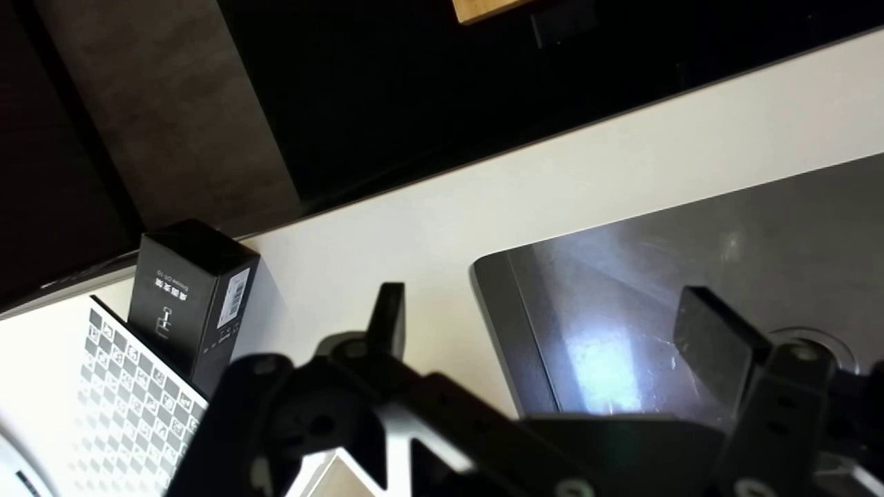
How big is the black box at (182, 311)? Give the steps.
True size: about 13.9 cm
Edge pixels: (169, 359), (206, 226)
Size in pixels = sqrt((206 - 169)^2 + (359 - 226)^2) = 138 px
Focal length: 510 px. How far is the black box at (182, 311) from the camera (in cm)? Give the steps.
Depth = focal length * true size / size in pixels = 510 * 13.9 / 138 = 51.4 cm
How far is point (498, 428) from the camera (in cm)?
8.5
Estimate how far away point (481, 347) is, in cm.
49.1
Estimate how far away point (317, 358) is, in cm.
12.1
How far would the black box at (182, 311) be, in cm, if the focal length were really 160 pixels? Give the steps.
Depth = focal length * true size / size in pixels = 160 * 13.9 / 138 = 16.1 cm
